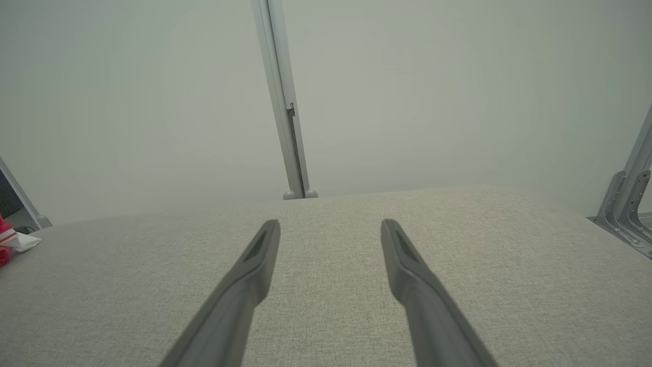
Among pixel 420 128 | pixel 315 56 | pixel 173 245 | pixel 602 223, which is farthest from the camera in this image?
pixel 602 223

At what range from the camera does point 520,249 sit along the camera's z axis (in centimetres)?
29.1

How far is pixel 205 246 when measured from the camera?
13.76 inches

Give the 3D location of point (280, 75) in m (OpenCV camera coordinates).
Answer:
(-0.120, -0.342, 0.671)

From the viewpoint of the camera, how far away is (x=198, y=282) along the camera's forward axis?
28.6 cm

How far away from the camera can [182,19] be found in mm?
614

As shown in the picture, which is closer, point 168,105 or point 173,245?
point 173,245

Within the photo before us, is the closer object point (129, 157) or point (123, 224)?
point (123, 224)

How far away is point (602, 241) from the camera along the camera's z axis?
11.52 inches

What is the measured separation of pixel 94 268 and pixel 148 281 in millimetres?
111

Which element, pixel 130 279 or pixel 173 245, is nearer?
pixel 130 279

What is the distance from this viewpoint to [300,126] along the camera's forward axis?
2.365 feet

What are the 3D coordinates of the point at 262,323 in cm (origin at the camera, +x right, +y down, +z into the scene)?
(-5.8, 11.1, 23.1)

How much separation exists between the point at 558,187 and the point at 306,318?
92.2cm

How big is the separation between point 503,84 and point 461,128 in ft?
0.46

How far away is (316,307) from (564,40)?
0.84 m

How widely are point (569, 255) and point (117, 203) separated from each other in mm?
1175

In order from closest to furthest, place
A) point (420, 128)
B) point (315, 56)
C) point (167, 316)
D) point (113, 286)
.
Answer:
point (167, 316) → point (113, 286) → point (315, 56) → point (420, 128)

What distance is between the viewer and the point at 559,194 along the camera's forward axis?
768 mm

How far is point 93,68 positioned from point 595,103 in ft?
4.51

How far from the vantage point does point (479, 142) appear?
71.3 centimetres

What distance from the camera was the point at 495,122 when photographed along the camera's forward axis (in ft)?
2.24

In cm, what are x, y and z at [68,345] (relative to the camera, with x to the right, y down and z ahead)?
(-24.9, 13.8, 22.9)
